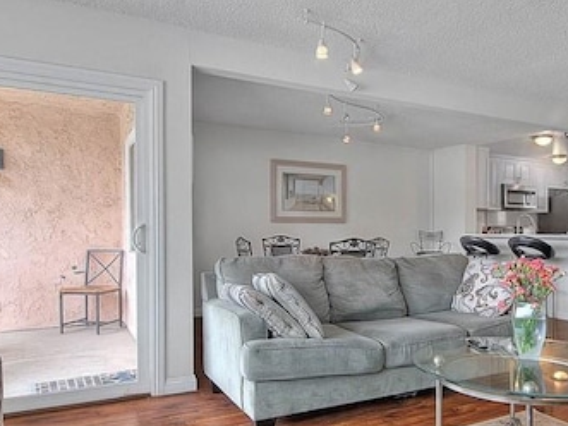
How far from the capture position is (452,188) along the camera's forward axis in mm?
7650

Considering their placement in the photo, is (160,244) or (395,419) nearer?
(395,419)

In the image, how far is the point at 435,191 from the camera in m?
8.00

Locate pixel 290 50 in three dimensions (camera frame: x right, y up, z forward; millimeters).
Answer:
(84, 1199, 3928)

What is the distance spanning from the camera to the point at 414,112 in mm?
5539

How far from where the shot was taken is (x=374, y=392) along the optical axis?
9.17 ft

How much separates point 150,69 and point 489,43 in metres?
2.39

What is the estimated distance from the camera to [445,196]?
25.5 ft

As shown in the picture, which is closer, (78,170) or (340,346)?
(340,346)

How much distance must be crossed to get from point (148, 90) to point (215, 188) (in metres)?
3.21

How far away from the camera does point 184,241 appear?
11.5ft

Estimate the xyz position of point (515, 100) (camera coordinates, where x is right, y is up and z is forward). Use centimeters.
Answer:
(236, 113, 488)

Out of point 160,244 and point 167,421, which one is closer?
point 167,421

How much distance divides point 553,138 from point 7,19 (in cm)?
619

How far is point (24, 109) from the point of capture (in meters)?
3.36

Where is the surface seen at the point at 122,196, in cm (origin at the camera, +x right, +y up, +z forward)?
(-103, 9, 353)

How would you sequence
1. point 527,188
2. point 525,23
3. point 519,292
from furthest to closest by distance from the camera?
1. point 527,188
2. point 525,23
3. point 519,292

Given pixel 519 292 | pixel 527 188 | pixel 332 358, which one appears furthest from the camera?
pixel 527 188

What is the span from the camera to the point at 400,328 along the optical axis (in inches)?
121

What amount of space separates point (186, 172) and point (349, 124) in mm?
3303

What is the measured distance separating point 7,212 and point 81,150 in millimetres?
570

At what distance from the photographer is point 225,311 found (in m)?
2.98

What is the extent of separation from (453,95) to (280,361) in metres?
3.14
